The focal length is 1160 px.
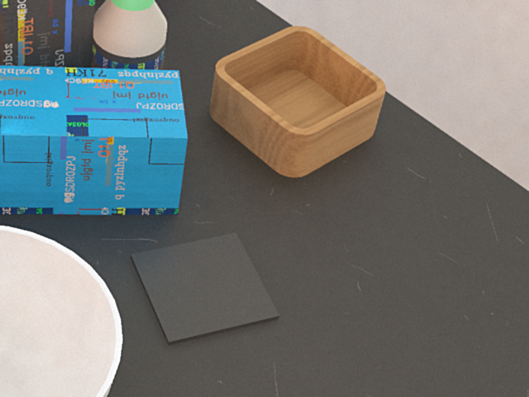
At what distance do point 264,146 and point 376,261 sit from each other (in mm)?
118

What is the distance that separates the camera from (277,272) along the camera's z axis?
0.754 metres

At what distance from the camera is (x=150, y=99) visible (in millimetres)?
748

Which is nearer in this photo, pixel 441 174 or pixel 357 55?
pixel 441 174

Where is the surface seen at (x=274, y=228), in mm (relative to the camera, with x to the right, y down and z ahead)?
(6, 20, 781)

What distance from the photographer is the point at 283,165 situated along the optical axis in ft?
2.671

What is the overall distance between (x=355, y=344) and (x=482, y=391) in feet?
0.271

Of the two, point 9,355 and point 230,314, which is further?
point 230,314

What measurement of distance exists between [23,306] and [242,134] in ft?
0.742

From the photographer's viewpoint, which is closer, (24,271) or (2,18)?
(24,271)

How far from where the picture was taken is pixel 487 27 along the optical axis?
111.8cm

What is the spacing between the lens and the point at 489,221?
0.817 meters

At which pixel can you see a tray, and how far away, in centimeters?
[299,96], 88.0 centimeters

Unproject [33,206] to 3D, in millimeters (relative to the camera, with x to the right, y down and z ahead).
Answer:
(-150, 5, 753)

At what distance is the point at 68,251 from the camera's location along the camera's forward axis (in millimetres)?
661

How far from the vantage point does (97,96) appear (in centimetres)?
74.3

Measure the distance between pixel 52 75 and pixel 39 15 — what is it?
0.044 m

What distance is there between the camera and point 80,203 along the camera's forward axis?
756 millimetres
